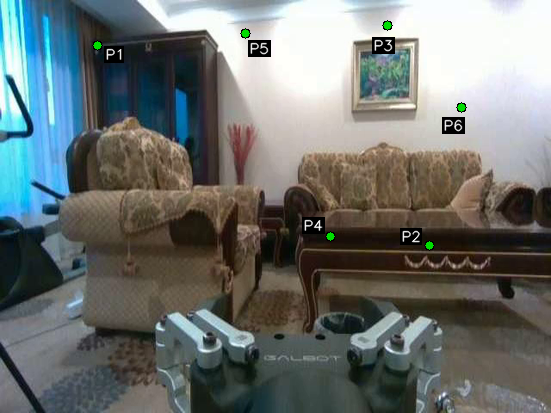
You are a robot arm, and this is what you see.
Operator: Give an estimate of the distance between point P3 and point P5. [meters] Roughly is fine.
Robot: Looks like 1.8 m.
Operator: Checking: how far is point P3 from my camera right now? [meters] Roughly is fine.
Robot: Roughly 3.4 m.
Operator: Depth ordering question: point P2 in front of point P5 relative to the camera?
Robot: yes
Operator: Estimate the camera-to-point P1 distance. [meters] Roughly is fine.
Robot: 3.4 m, roughly.
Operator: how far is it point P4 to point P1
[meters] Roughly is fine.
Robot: It's about 3.5 m.
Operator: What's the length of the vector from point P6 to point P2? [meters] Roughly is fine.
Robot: 2.4 m
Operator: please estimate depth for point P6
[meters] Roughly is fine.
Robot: 3.3 m from the camera.
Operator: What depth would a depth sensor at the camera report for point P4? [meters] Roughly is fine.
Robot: About 1.6 m from the camera.
